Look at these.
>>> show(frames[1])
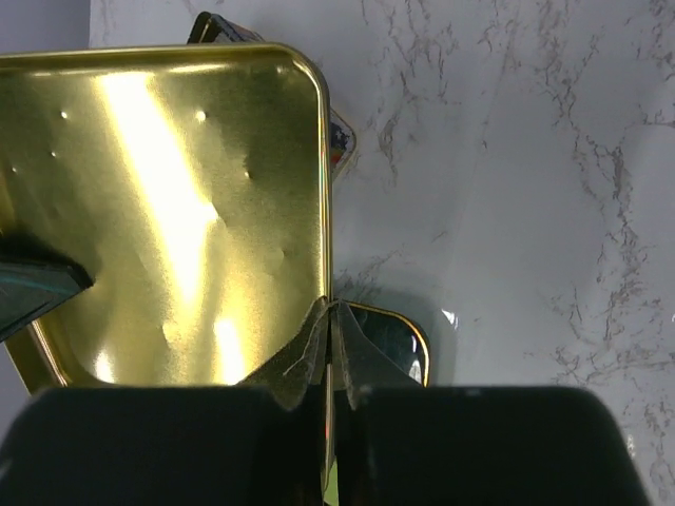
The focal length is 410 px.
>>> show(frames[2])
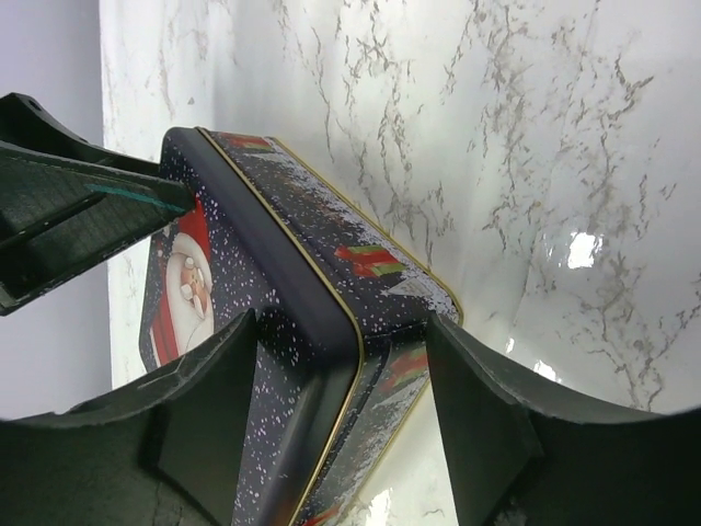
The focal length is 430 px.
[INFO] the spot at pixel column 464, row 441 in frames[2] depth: 4.1 inches
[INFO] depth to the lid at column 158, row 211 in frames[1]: 6.7 inches
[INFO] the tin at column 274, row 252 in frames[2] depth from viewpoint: 6.0 inches
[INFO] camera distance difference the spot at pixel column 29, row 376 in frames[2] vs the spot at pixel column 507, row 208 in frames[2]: 19.7 inches
